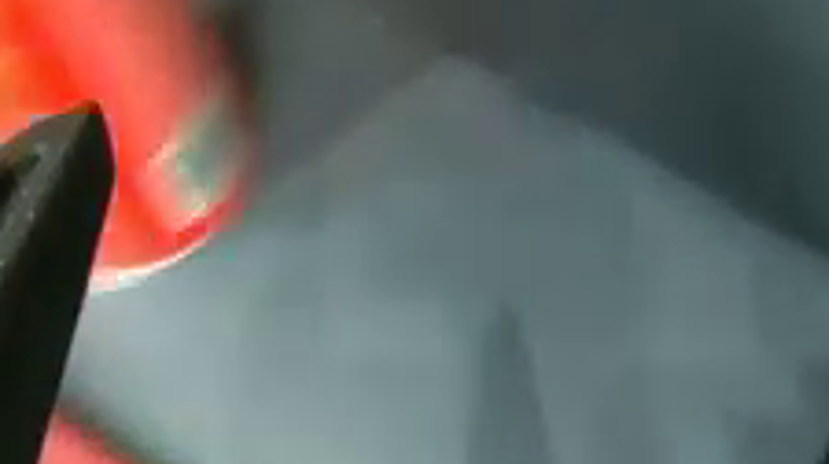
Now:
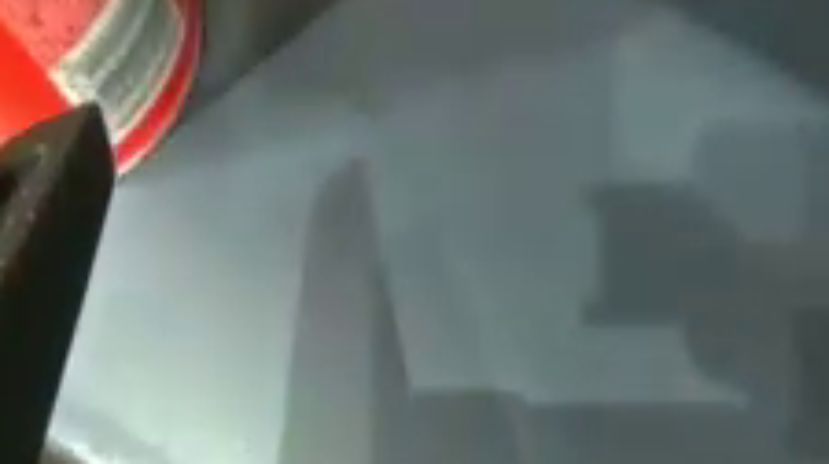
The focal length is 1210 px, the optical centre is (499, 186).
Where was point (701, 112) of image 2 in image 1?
[612, 200]
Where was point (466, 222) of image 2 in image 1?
[442, 280]
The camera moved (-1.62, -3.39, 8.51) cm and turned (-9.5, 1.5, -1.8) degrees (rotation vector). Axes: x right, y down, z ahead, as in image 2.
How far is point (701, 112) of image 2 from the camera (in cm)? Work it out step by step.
Same point in image 1: (612, 200)
Lens distortion: small
With the camera's turn undone = (612, 200) rotated by (9.5, -1.5, 1.8) degrees = (584, 1)
Shift in x = 584 − 701 = -117 px
Pixels from centre = 584 − 499 = 85 px
Depth = (focal length × move right − pixels from centre × move ahead) ÷ shift = (1210 × (-1.62) − 85 × 8.51) ÷ (-117) = (-1960.2 − 723.35) ÷ (-117) = -2683.55 ÷ (-117) = 22.9 cm
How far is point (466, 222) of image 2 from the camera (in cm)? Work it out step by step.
Same point in image 1: (442, 280)
Lens distortion: small
With the camera's turn undone = (442, 280) rotated by (9.5, -1.5, 1.8) degrees = (410, 77)
Shift in y = 77 − 222 = -145 px
Pixels from centre = 77 − 186 = -109 px
Depth = (focal length × move down − pixels from centre × move ahead) ÷ shift = (1210 × (-3.39) − (-109) × 8.51) ÷ (-145) = (-4101.9 − (-927.59)) ÷ (-145) = -3174.31 ÷ (-145) = 21.9 cm
